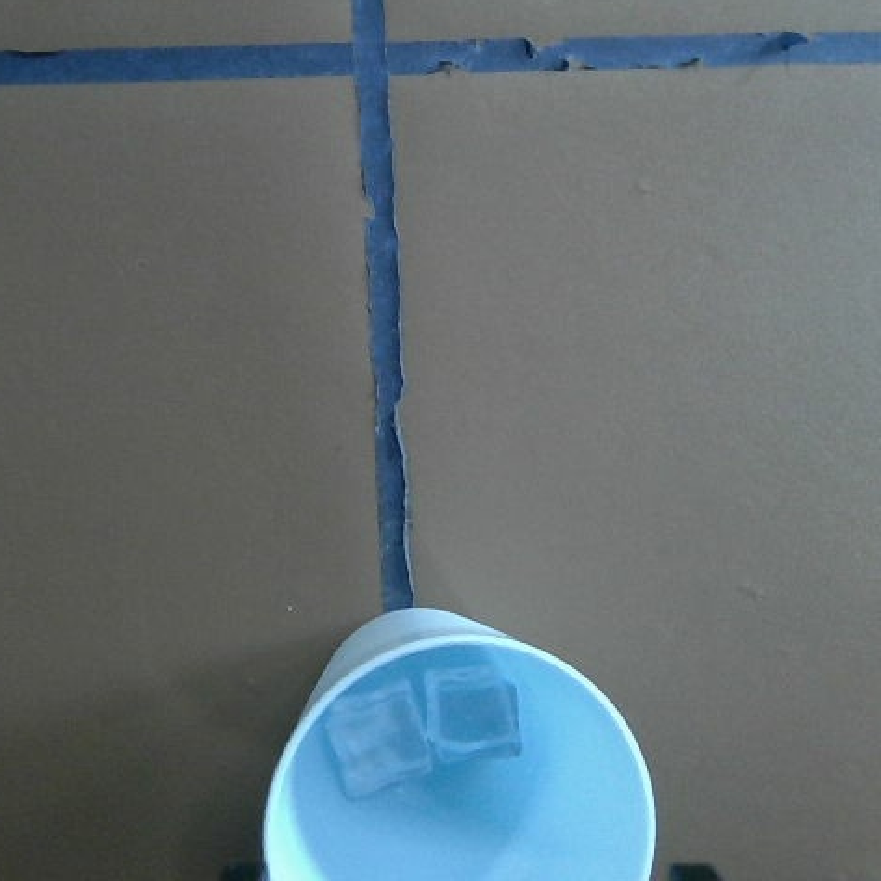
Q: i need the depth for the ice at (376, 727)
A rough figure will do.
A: approx. 9 inches
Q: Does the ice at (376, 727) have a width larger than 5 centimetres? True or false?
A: false
